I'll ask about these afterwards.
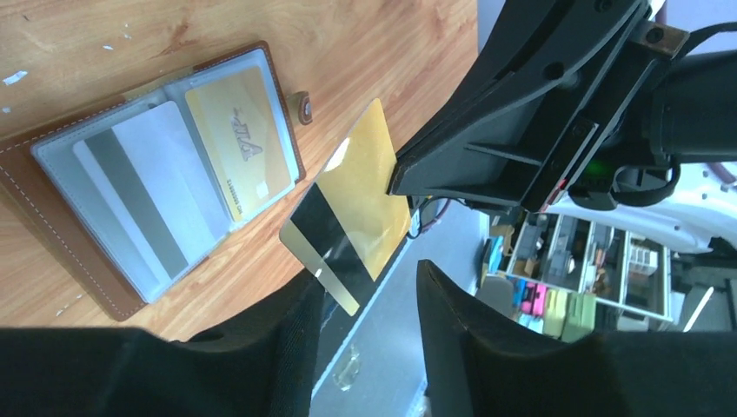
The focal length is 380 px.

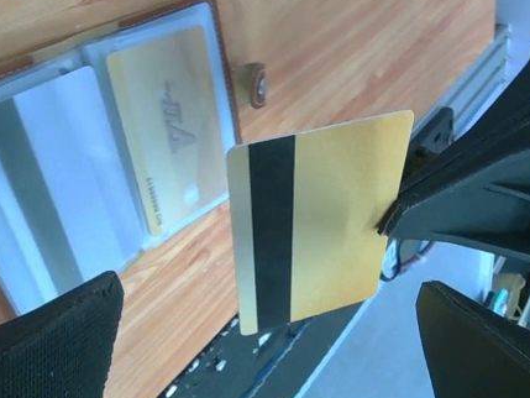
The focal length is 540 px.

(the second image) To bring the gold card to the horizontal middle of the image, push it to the right.
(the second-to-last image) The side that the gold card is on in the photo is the left.
